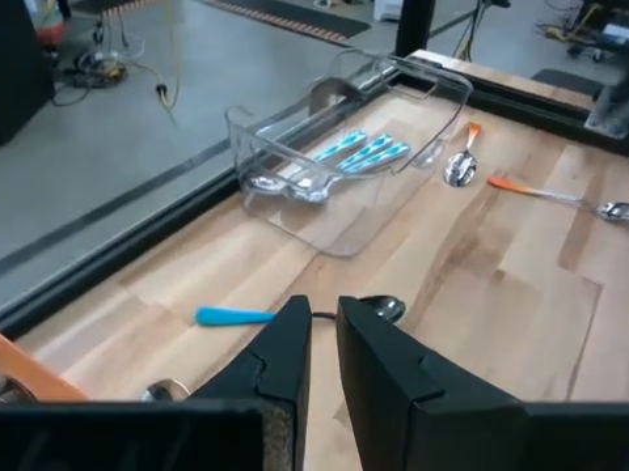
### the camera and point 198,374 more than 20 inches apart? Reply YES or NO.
NO

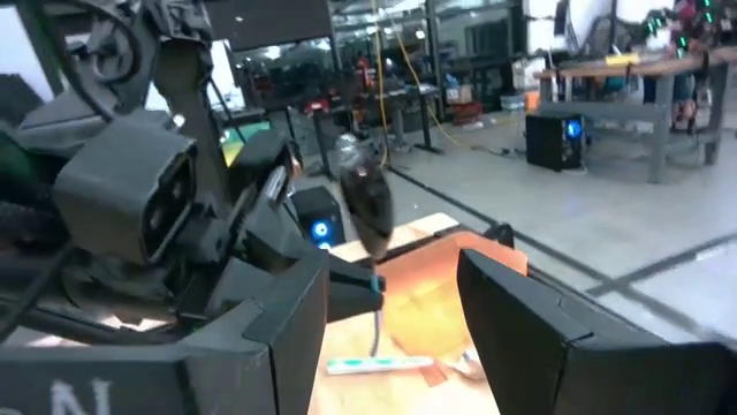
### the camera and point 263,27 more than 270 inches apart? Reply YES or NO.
NO

